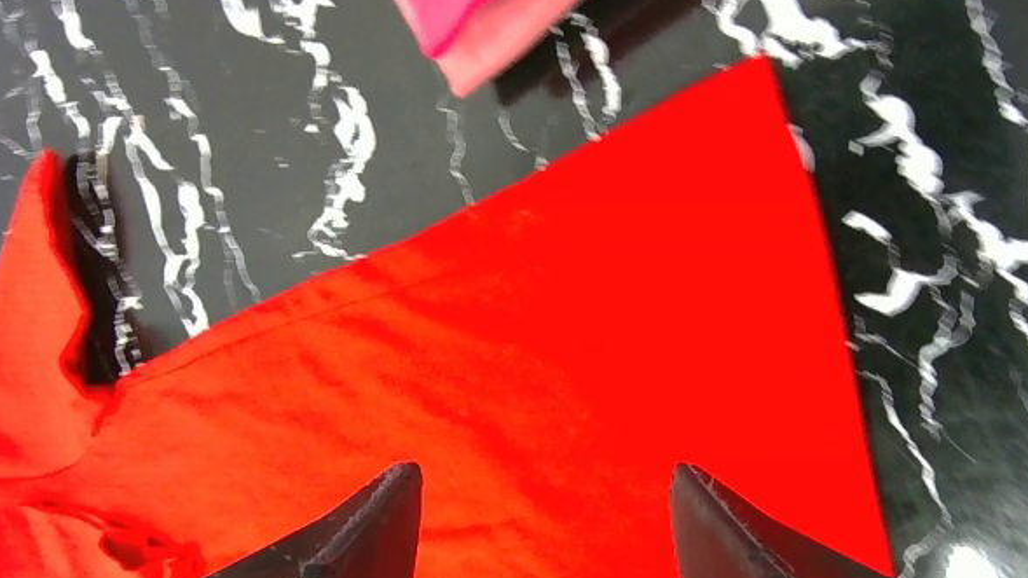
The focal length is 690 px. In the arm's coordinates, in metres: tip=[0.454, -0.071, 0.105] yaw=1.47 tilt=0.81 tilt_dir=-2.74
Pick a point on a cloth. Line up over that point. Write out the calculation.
Cloth: pixel (623, 318)
Spot straight below the gripper: (667, 400)
Gap right in the image: about -0.016 m
Gap up in the image: about 0.027 m
Image right, in the arm's axes = (cos(yaw), sin(yaw)) = (cos(1.47), sin(1.47)) = (0.101, 0.995)
Image up, in the arm's axes = (-sin(yaw), cos(yaw)) = (-0.995, 0.101)
Move = gap right * image right + gap up * image up = -0.016 * (0.101, 0.995) + 0.027 * (-0.995, 0.101) = (-0.028, -0.013) m
New position = tip + move = (0.454, -0.071) + (-0.028, -0.013) = (0.426, -0.084) m
Distance to move = sqrt((-0.028)^2 + (-0.013)^2) = 0.031 m
Already lined up (within 0.02 m)? 0.031 >= 0.02, so no
